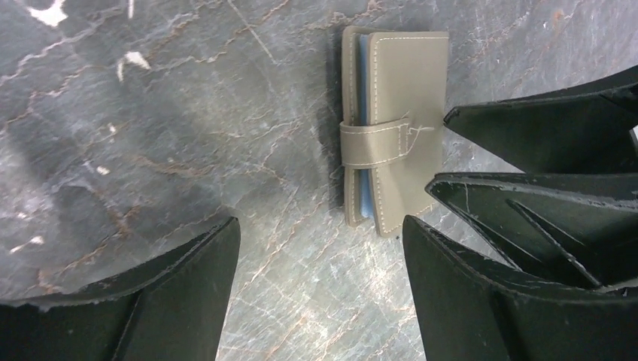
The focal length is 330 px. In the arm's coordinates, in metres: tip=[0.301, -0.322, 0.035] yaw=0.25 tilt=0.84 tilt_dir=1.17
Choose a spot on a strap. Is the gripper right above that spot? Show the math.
Strap: pixel (378, 144)
Spot straight below the gripper: (292, 206)
Gap right in the image ≈ 0.035 m
Gap up in the image ≈ 0.032 m
Image right, in the arm's axes = (cos(yaw), sin(yaw)) = (cos(0.25), sin(0.25)) = (0.969, 0.247)
Image up, in the arm's axes = (-sin(yaw), cos(yaw)) = (-0.247, 0.969)
Move = gap right × image right + gap up × image up = 0.035 × (0.969, 0.247) + 0.032 × (-0.247, 0.969) = (0.026, 0.040) m
New position = tip + move = (0.301, -0.322) + (0.026, 0.040) = (0.327, -0.282) m
Length of the move = √(0.026² + 0.040²) = 0.048 m
Lined up (within 0.02 m)? 0.048 ≥ 0.02, so no
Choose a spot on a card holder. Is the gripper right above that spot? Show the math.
Card holder: pixel (393, 62)
Spot straight below the gripper: (292, 206)
Gap right in the image ≈ 0.043 m
Gap up in the image ≈ 0.072 m
Image right, in the arm's axes = (cos(yaw), sin(yaw)) = (cos(0.25), sin(0.25)) = (0.969, 0.247)
Image up, in the arm's axes = (-sin(yaw), cos(yaw)) = (-0.247, 0.969)
Move = gap right × image right + gap up × image up = 0.043 × (0.969, 0.247) + 0.072 × (-0.247, 0.969) = (0.024, 0.080) m
New position = tip + move = (0.301, -0.322) + (0.024, 0.080) = (0.325, -0.242) m
Length of the move = √(0.024² + 0.080²) = 0.084 m
Lined up (within 0.02 m)? 0.084 ≥ 0.02, so no
